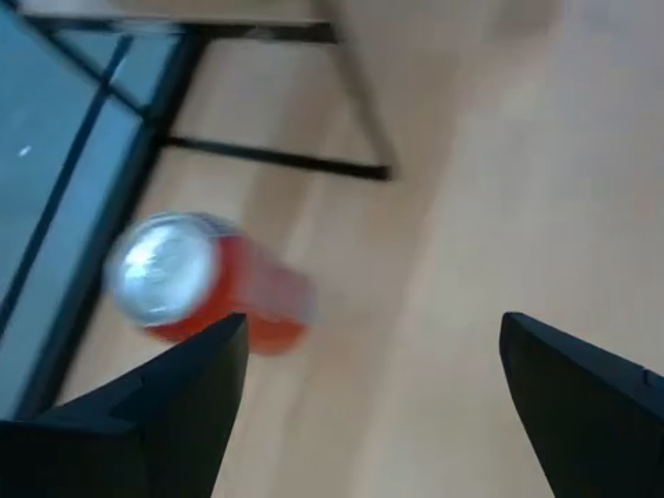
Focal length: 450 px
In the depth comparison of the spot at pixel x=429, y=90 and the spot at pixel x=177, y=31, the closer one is the spot at pixel x=177, y=31.
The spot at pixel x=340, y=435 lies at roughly 27.3 cm from the camera.
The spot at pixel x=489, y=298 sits 27.1 cm from the camera.
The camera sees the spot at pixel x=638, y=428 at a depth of 6.3 cm.
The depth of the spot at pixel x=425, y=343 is 27.5 cm.
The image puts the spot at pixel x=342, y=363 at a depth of 28.6 cm.
